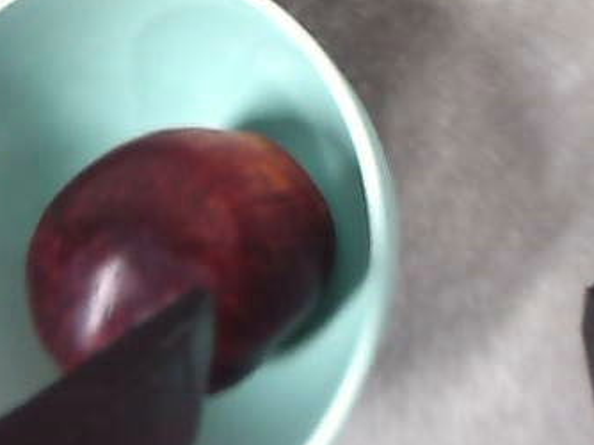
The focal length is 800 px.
How much does the wrist need to advance for the fingertips to be even with the bowl @ 141,79?
A. 22.2 cm
B. 10.2 cm
B
What planar move lines the claw up with the bowl @ 141,79, no forward motion?
A. right 6.9 cm and up 0.4 cm
B. left 6.9 cm and up 0.4 cm
B
